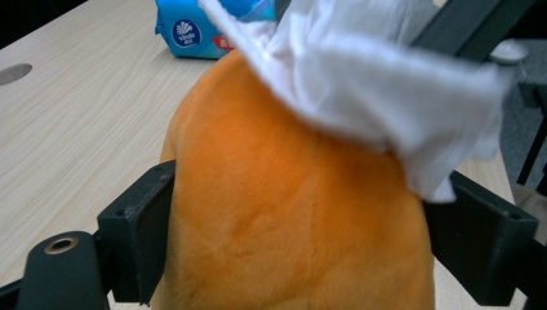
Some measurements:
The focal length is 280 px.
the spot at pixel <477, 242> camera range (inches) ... 2.6
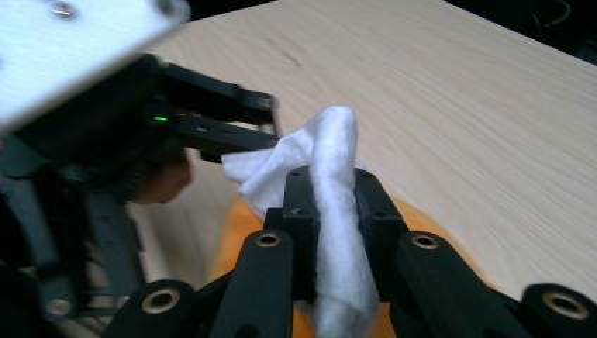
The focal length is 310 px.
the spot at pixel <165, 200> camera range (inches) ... 7.1
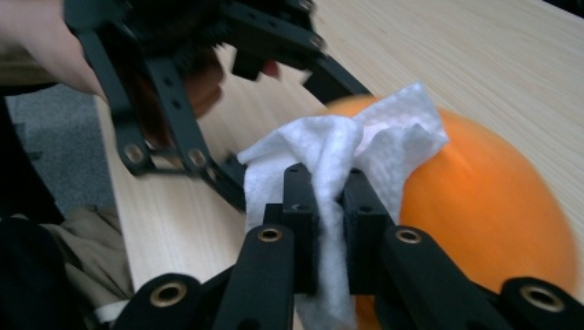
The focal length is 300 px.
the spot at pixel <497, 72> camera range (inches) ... 13.0
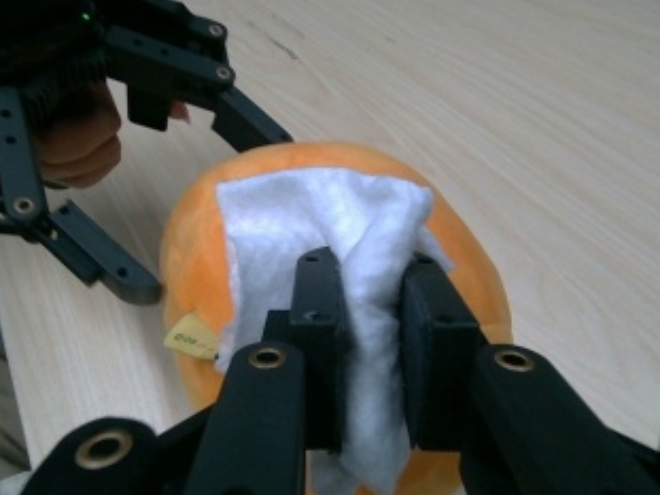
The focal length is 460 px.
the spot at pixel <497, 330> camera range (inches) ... 4.5
